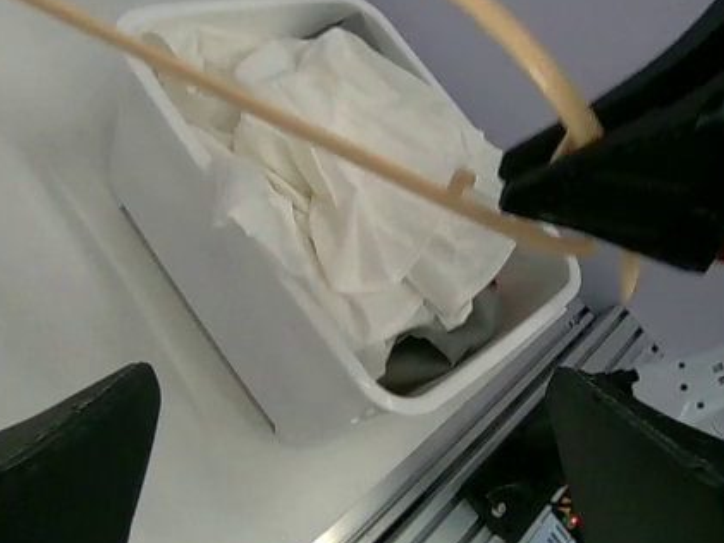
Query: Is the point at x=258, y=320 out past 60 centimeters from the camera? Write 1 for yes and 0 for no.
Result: 0
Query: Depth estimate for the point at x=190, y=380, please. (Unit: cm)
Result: 52.9 centimeters.
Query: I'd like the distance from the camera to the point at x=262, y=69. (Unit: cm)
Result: 48.2 centimeters.
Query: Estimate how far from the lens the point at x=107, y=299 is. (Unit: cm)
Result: 53.1 centimeters.
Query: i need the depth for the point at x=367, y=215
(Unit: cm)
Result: 47.8 centimeters.
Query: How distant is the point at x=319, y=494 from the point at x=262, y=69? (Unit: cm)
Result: 32.8 centimeters.
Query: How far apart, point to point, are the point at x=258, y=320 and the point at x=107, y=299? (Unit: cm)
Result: 15.1 centimeters.
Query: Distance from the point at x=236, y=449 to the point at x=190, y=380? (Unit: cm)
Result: 6.6 centimeters.
